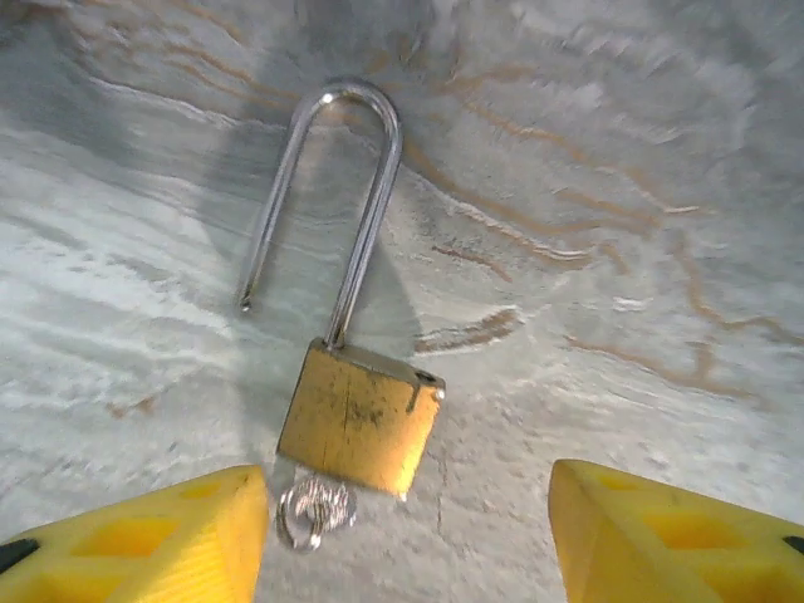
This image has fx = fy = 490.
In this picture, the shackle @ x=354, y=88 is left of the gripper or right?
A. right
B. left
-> B
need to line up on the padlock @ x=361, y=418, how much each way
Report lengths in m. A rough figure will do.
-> 0.01 m left and 0.01 m up
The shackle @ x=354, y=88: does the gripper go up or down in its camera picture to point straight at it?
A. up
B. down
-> A
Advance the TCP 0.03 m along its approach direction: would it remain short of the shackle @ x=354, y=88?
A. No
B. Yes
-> B
